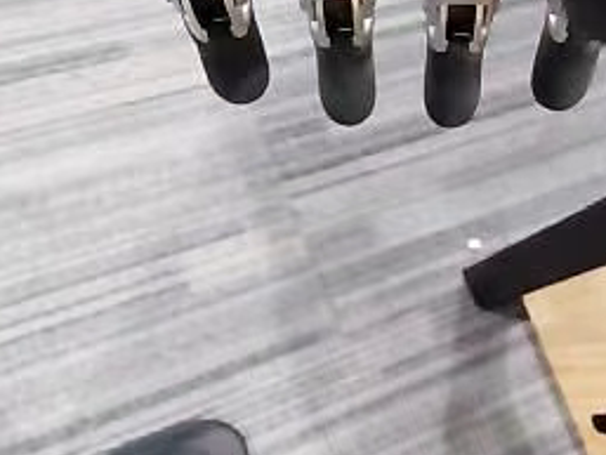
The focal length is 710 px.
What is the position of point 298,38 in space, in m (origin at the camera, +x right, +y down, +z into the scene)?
(-0.001, -0.175, 0.694)

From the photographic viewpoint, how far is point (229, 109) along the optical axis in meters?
0.66

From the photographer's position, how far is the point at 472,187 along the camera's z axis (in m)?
0.66

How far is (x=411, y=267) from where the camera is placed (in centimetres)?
62.9

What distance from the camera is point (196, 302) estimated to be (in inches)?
23.66

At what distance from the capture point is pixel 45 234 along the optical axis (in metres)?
0.61

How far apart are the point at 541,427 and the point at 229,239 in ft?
1.04

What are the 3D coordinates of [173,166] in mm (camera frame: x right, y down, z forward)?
(-106, -50, 637)

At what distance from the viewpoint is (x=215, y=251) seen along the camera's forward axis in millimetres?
617

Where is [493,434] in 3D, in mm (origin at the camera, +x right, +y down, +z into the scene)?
(165, 180, 590)

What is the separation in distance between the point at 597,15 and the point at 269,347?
543 millimetres

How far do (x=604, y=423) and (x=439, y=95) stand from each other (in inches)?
15.22

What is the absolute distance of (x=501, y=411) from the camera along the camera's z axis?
59.7 centimetres

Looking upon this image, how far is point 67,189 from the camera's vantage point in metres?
0.62

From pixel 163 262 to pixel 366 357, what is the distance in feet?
0.60

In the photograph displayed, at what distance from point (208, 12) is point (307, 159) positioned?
0.49 meters

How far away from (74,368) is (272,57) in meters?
0.32

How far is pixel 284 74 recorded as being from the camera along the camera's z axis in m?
0.68
